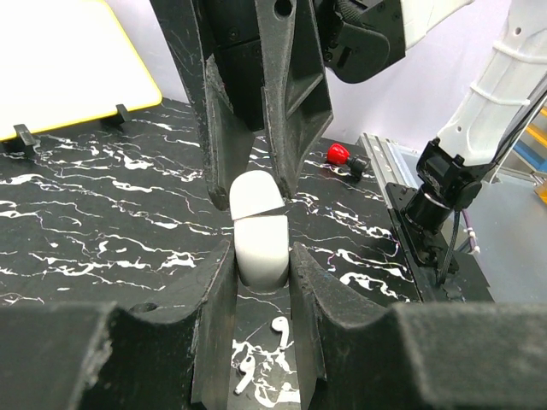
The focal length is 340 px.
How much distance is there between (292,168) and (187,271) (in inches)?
10.50

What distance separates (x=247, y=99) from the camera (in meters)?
0.191

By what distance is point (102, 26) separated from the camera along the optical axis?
565 mm

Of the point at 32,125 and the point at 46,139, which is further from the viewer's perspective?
the point at 46,139

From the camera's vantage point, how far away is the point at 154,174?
0.485m

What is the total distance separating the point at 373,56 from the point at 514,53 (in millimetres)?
214

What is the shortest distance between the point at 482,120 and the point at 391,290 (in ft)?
0.792

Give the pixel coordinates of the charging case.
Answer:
[258, 243]

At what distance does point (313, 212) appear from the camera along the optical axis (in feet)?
1.695

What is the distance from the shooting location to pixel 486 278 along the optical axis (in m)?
0.507

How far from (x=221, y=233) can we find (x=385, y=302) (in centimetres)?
22.5

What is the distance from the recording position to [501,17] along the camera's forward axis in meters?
0.620

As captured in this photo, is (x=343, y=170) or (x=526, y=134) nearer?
(x=343, y=170)

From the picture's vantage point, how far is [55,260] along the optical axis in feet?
1.125

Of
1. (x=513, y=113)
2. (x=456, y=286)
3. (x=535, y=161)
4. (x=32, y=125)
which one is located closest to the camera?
(x=513, y=113)

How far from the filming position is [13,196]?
1.275 feet

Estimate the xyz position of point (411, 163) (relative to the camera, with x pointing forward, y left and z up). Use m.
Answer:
(0.738, -0.319, 0.097)

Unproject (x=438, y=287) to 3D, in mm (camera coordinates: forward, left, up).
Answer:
(465, -239, -112)
